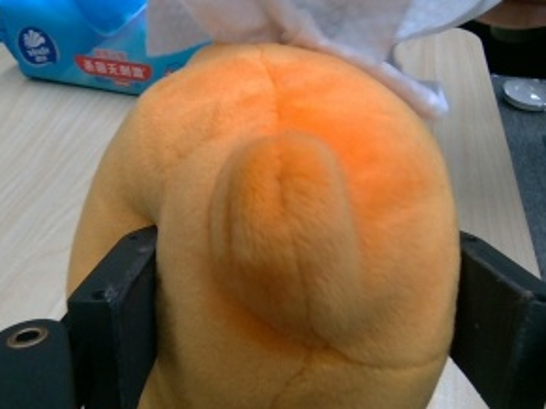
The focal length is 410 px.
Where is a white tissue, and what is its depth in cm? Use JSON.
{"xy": [349, 29], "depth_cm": 9.2}
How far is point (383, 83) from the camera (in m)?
0.097
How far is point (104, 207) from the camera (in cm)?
9.7
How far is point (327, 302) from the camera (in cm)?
6.7
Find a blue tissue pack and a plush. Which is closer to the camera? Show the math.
Blue tissue pack: at (74, 40), depth ≈ 28.5 cm
Plush: at (273, 156), depth ≈ 6.8 cm
Comparison: 6.8 < 28.5
Closer to the camera: plush
